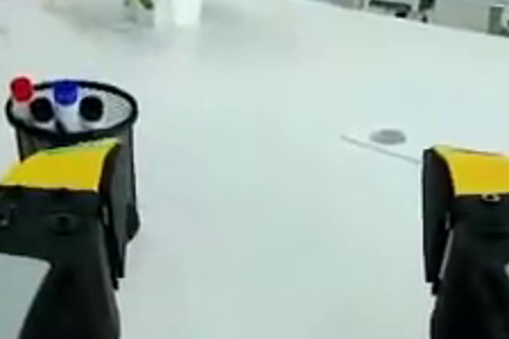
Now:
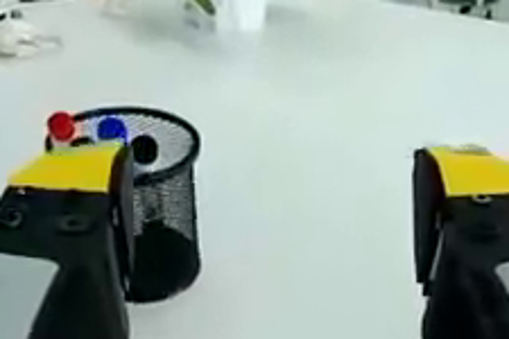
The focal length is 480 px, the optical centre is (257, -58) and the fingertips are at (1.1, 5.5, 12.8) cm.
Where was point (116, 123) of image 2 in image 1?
[70, 89]
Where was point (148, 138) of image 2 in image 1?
[94, 100]
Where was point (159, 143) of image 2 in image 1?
[104, 107]
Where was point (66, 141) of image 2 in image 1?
[25, 103]
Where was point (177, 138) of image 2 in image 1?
[119, 105]
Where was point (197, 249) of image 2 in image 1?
[139, 208]
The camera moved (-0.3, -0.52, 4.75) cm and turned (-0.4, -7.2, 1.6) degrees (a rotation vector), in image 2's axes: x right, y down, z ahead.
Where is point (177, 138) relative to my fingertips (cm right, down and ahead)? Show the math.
In image 1: (119, 105)
Lens distortion: noticeable, but triangulation still works here
With the camera's turn undone = (119, 105) rotated by (0.4, 7.2, -1.6) degrees = (187, 100)
Shift in y = 100 - 138 = -38 px
Pixels from centre = 100 - (-58) = 158 px
Depth = (focal length * move down - pixels from centre * move ahead) / shift = (480 * (-0.52) - 158 * 4.75) / (-38) = (-249.6 - 750.5) / (-38) = -1000.1 / (-38) = 26.3 cm
Right of the camera ~ -4.7 cm
Down from the camera ~ 11.6 cm
Offset = (right, down, depth) - fingertips = (-4.7, 11.6, 26.3) - (1.1, 5.5, 12.8) = (-5.8, 6.1, 13.5) cm
Between the fingers? no
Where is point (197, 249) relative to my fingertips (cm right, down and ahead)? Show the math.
In image 1: (139, 208)
Lens distortion: too large to triangulate
Depth by eye ~ 25.5 cm
Right of the camera ~ -3.7 cm
Down from the camera ~ 19.4 cm
Offset = (right, down, depth) - fingertips = (-3.7, 19.4, 25.5) - (1.1, 5.5, 12.8) = (-4.8, 13.9, 12.7) cm
Between the fingers? no
